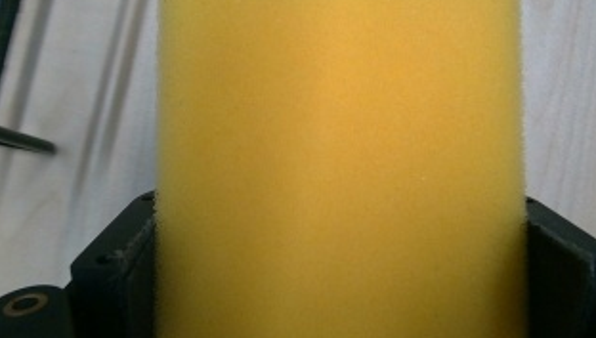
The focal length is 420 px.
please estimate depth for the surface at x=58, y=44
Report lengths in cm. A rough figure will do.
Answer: 15 cm or so.
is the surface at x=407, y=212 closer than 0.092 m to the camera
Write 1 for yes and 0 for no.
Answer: 1
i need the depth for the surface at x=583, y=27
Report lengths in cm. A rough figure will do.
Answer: Around 16 cm.
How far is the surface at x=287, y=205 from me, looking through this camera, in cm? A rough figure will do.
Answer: That's 7 cm.
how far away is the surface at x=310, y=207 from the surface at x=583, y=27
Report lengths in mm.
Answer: Around 155 mm, point to point.
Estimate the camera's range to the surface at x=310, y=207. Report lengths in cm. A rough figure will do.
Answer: 7 cm, roughly.
